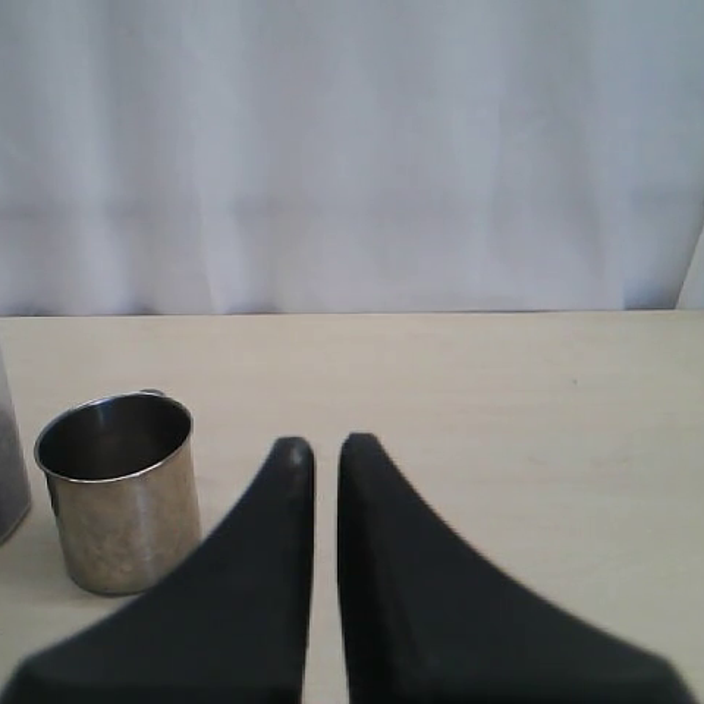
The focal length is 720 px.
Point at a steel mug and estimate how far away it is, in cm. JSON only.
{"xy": [115, 455], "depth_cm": 44.9}
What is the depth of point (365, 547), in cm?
8.3
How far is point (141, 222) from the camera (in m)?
0.71
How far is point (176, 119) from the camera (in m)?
0.66
